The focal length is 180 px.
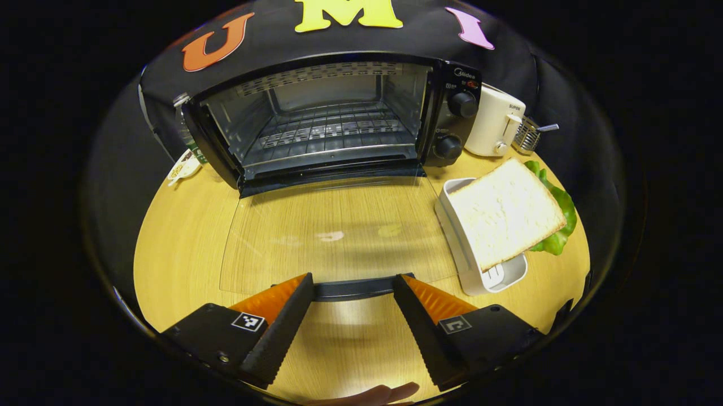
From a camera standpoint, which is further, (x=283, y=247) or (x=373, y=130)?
(x=373, y=130)

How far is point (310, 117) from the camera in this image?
0.994 feet

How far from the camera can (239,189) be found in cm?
22.0

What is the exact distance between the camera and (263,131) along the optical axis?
0.903 feet

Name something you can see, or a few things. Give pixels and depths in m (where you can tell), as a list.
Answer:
- bottle (182, 121)
- white toaster (495, 122): 0.196 m
- wooden counter (187, 236)
- small dish (183, 167)
- small wire basket (528, 133)

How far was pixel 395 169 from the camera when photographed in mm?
236

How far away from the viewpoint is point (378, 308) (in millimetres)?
156

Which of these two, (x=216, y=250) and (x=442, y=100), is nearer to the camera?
(x=442, y=100)

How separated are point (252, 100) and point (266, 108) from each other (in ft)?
0.23

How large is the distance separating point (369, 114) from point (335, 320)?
360 millimetres

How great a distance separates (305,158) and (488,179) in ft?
0.75

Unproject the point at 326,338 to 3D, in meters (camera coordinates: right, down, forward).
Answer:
(-0.034, 0.153, 0.136)

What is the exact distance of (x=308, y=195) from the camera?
24.7 centimetres

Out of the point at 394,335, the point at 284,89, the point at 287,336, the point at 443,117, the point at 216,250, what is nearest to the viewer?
the point at 287,336

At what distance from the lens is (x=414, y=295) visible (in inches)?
4.24

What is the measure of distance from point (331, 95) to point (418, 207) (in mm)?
315

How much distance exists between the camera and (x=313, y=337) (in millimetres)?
136

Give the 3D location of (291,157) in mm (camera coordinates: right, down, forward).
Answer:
(-96, -80, 231)
